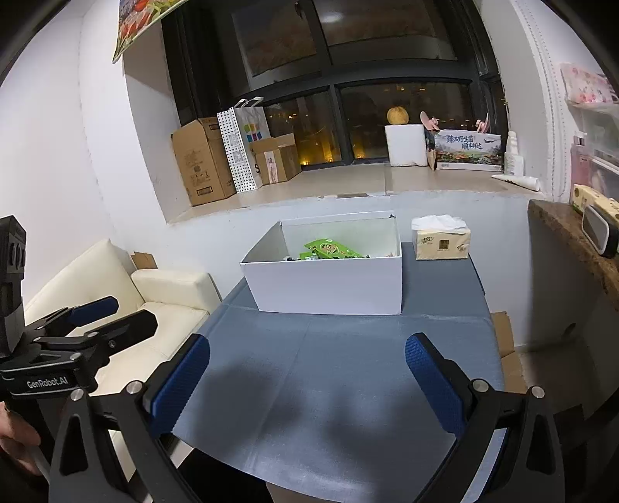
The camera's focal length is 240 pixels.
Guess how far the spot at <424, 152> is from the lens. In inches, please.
31.2 inches
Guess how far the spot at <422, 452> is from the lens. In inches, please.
7.5 inches
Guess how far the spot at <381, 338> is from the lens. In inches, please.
14.2 inches
